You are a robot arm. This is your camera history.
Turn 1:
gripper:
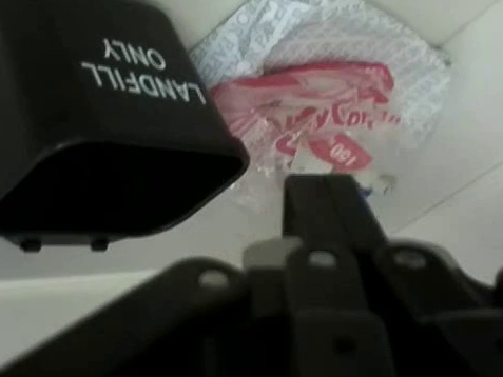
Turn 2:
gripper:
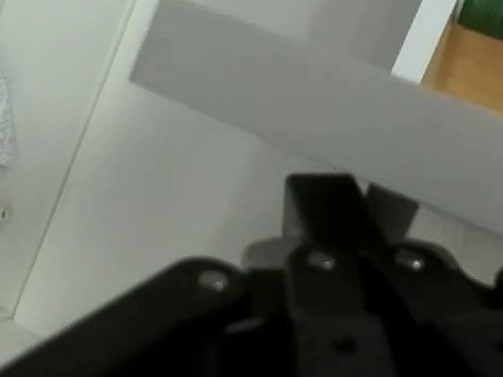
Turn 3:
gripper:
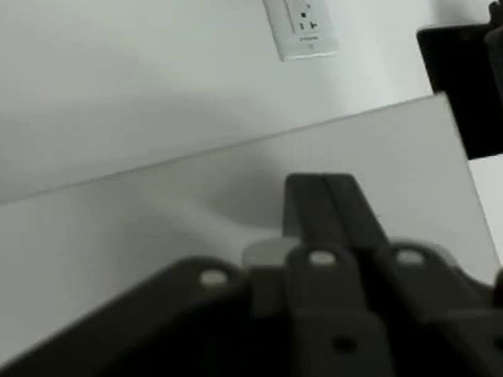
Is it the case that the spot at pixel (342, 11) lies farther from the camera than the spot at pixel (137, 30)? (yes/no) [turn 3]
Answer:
yes
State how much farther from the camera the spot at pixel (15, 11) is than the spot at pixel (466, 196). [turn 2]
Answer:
Around 0.724 m, I think.
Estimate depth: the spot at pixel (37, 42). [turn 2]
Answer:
Roughly 0.857 m.
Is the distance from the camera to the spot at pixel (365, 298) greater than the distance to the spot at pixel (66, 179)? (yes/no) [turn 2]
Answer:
no
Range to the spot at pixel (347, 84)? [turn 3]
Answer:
The camera is 0.829 m from the spot at pixel (347, 84).
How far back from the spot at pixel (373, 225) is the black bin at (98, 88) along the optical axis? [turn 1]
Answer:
0.337 m.
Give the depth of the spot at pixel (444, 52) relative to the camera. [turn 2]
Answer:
0.515 m from the camera.
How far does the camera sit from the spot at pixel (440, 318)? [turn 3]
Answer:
About 0.109 m.
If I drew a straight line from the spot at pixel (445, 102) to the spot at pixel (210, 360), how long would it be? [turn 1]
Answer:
~0.836 m
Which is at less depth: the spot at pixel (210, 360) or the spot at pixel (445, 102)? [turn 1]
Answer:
Going with the spot at pixel (210, 360).
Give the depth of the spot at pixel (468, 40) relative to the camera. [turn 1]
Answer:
Looks like 0.901 m.
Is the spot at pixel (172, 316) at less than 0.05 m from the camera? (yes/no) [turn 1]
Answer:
no
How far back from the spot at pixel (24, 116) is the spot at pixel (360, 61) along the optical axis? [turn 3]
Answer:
The spot at pixel (360, 61) is farther by 0.198 m.
